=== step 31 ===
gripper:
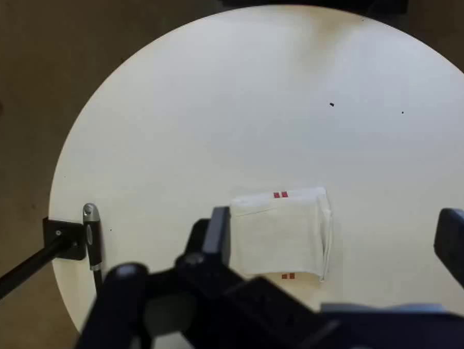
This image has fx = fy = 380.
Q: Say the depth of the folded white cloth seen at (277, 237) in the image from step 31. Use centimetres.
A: 69.0
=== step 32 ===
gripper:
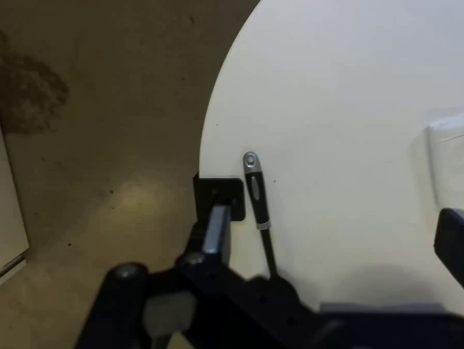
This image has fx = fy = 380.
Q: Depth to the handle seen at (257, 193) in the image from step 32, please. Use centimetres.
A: 60.8
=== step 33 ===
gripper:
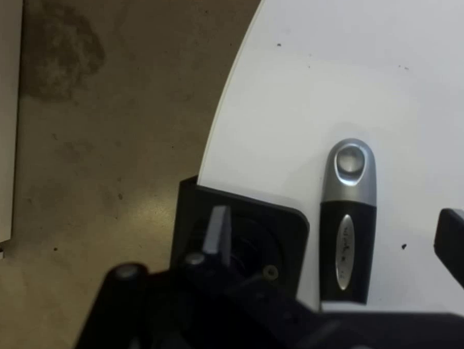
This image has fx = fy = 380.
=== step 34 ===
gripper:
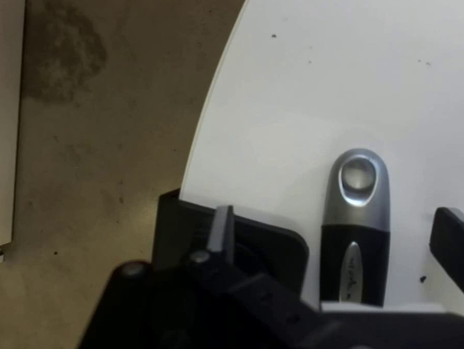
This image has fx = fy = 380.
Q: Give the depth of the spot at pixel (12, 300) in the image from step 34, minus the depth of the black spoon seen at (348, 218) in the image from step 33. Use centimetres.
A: 115.0
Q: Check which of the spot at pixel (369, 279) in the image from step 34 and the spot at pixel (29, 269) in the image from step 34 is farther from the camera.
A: spot at pixel (29, 269) in the image from step 34
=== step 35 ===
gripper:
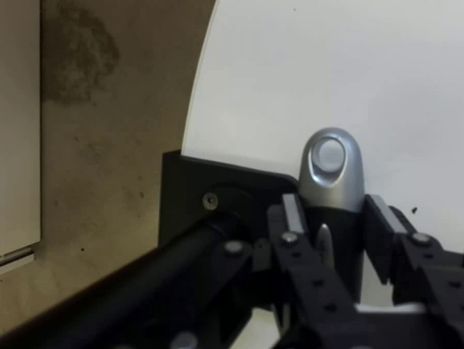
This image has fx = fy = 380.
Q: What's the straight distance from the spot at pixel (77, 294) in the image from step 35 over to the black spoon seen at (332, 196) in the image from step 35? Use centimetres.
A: 9.9
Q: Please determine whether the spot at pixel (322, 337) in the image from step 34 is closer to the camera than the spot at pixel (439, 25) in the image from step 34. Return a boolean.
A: true
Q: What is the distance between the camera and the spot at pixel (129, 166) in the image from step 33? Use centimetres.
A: 113.8
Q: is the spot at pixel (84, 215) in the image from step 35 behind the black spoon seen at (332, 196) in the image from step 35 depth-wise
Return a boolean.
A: true
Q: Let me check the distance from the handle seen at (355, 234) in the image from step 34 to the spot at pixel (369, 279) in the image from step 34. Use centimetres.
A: 2.0
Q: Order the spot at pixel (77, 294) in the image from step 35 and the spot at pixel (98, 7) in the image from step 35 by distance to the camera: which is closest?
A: spot at pixel (77, 294) in the image from step 35
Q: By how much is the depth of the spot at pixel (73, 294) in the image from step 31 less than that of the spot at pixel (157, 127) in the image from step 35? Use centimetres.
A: 31.1
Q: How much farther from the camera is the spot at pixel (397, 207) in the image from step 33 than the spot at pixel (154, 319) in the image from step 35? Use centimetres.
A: 10.8
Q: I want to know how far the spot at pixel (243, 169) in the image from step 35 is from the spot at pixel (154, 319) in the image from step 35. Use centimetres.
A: 11.3
